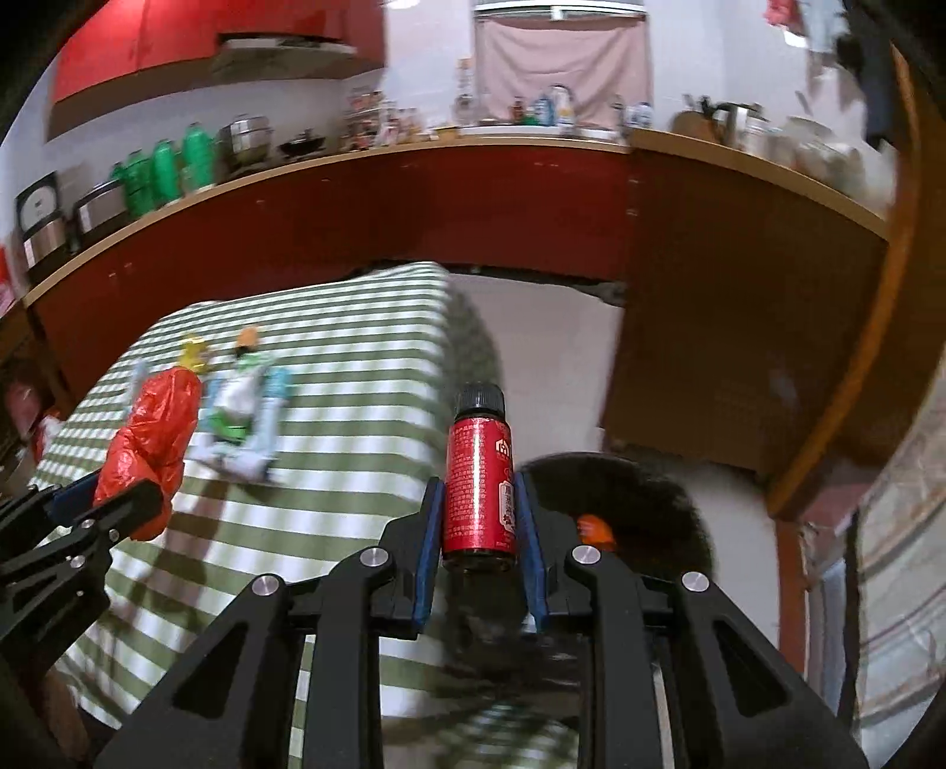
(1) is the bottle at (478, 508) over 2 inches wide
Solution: no
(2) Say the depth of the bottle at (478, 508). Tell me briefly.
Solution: About 4.1 inches from the camera.
